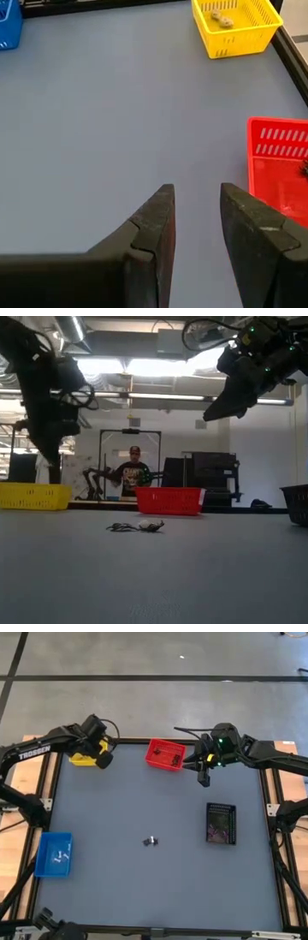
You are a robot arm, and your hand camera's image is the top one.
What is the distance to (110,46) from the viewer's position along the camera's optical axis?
0.48 metres

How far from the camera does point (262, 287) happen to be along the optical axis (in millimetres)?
67

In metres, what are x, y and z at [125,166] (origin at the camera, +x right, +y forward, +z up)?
(-0.034, 0.342, -0.015)

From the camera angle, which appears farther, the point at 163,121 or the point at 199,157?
the point at 163,121

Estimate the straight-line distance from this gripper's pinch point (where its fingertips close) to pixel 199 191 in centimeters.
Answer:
21.1

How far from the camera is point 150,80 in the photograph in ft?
1.39

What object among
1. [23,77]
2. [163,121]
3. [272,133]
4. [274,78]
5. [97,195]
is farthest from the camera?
[23,77]

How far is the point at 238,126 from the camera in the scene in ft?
1.19

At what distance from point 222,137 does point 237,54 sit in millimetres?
164

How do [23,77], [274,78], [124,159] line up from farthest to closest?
[23,77], [274,78], [124,159]

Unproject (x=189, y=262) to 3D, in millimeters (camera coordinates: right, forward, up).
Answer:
(35, 273, -107)

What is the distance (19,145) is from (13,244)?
13.2cm

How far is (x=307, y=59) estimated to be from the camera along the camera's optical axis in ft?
5.15

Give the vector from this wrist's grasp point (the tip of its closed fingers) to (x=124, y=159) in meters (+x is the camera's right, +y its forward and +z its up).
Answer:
(-0.053, 0.240, 0.012)

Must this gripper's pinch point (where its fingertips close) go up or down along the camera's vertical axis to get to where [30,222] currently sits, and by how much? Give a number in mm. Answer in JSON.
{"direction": "down", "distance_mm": 56}

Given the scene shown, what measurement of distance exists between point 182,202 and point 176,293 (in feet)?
0.30

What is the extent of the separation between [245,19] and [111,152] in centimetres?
34.5

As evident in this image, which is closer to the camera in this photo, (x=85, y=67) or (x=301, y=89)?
(x=301, y=89)

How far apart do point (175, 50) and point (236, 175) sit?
250 mm

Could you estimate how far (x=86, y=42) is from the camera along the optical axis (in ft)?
1.62

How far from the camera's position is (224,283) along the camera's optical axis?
25.9 centimetres

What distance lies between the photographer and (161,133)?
0.37 m

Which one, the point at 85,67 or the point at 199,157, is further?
the point at 85,67

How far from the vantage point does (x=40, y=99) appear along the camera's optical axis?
0.42 m

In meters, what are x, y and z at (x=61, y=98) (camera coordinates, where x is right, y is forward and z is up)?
(-0.136, 0.418, 0.083)

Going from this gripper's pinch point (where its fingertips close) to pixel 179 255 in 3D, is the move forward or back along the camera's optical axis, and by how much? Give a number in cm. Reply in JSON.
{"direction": "forward", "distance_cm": 16.9}

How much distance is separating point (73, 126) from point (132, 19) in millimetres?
262
